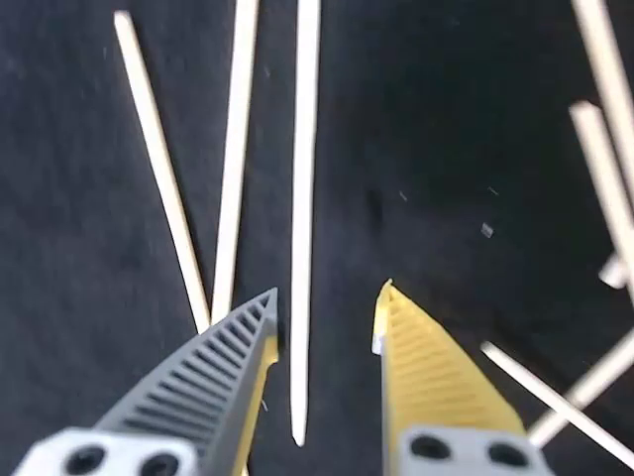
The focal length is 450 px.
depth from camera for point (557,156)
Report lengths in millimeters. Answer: 146 mm
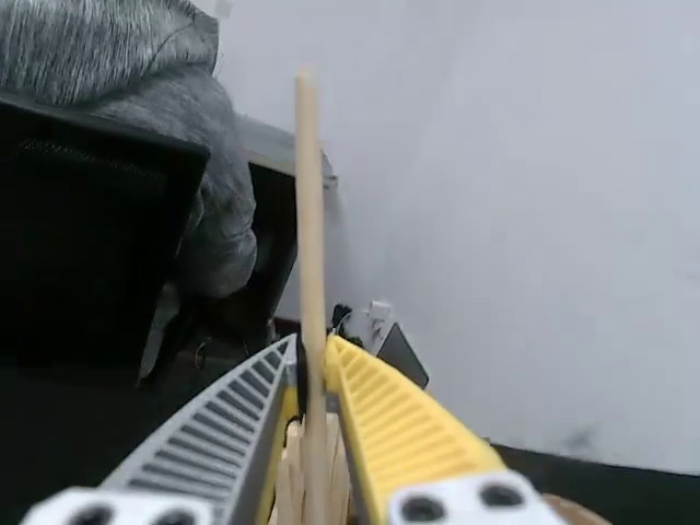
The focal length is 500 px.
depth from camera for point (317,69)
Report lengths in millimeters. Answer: 1426 mm
